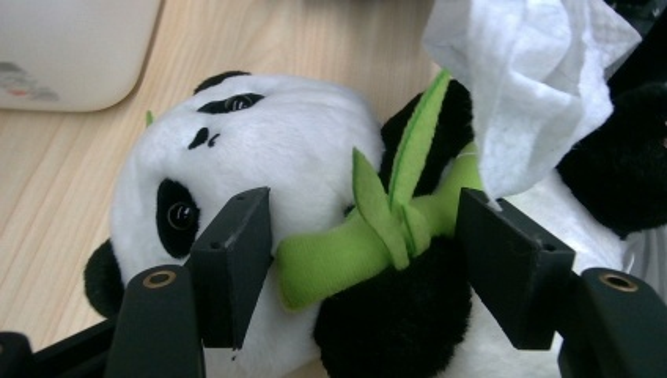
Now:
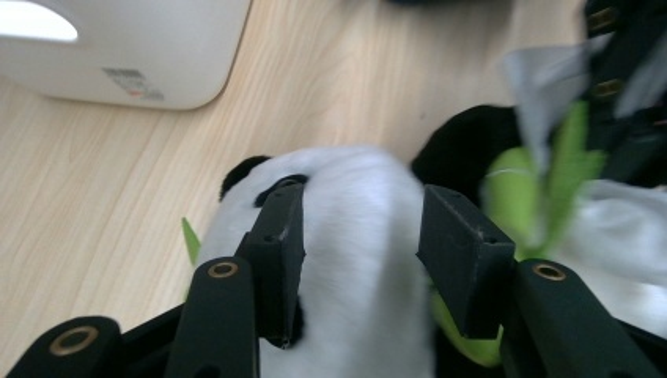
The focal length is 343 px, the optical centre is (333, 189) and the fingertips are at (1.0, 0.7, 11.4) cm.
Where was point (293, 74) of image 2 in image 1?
[216, 68]
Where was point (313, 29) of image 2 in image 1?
[237, 19]
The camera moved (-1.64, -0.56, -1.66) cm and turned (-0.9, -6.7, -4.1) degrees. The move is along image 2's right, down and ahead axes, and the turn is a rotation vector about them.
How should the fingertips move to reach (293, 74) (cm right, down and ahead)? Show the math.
Same point in image 1: (216, 68)
Lens distortion: small
Corrected for the turn = (216, 68) rotated by (0.9, 6.7, 4.1) degrees = (267, 59)
Disparity in x = 267 − 293 = -26 px
Pixels from centre = 267 − 333 = -66 px
Depth = (focal length × move right − pixels from centre × move ahead) ÷ disparity = (343 × (-1.64) − (-66) × (-1.66)) ÷ (-26) = (-562.52 − 109.56) ÷ (-26) = -672.08 ÷ (-26) = 25.8 cm
Right of the camera = (x − centre x) × depth ÷ focal length = (293 − 333) × 25.8 ÷ 343 = -3.0 cm
Down from the camera = (y − centre y) × depth ÷ focal length = (74 − 189) × 25.8 ÷ 343 = -8.7 cm
Offset = (right, down, depth) − fingertips = (-3.0, -8.7, 25.8) − (1.0, 0.7, 11.4) = (-4.0, -9.4, 14.4) cm
Between the fingers? no
